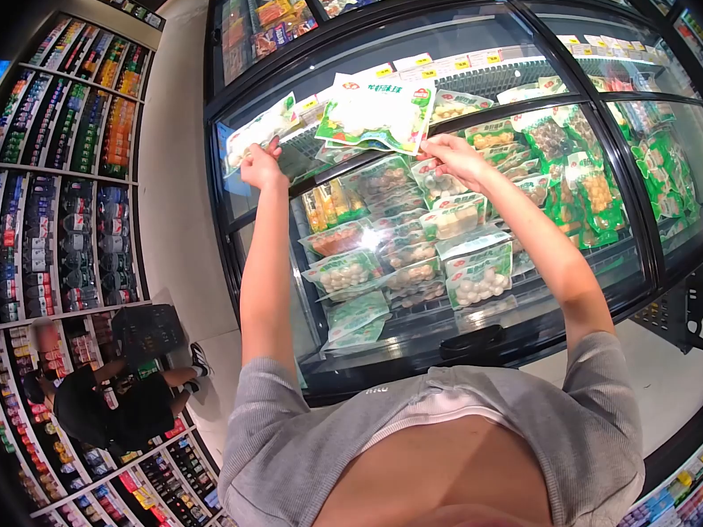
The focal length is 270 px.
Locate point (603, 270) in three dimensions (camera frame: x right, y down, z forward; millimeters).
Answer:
(785, 10, 577)

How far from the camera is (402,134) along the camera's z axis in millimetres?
412

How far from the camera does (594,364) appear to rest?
166mm

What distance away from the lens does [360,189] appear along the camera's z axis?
794 mm

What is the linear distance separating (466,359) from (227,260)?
21.84 inches

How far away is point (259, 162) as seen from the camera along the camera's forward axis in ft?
1.428

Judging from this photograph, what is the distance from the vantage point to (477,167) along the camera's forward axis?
0.330 m

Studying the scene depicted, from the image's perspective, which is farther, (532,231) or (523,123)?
(523,123)

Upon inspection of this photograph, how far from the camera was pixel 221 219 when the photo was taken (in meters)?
0.603

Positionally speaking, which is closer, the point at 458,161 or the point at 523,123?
the point at 458,161

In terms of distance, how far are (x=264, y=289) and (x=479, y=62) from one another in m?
0.711

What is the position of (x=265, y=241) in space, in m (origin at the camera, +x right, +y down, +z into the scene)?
(-0.131, -0.034, 0.400)

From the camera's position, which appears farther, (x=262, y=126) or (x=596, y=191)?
(x=596, y=191)

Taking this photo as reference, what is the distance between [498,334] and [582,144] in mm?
677

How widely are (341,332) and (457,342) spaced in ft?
1.298

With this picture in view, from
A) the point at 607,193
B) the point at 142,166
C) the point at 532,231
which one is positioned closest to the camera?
the point at 532,231

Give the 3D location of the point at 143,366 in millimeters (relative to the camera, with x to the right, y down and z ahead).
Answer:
(-1542, 734, 1460)

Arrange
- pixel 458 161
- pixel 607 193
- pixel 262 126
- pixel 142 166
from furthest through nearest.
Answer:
pixel 142 166 > pixel 607 193 > pixel 262 126 > pixel 458 161

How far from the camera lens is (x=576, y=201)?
0.586 metres

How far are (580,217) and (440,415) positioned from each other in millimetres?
745

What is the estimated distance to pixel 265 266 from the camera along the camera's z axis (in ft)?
1.259

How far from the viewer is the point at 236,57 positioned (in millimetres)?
891

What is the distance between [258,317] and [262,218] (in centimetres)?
15.9
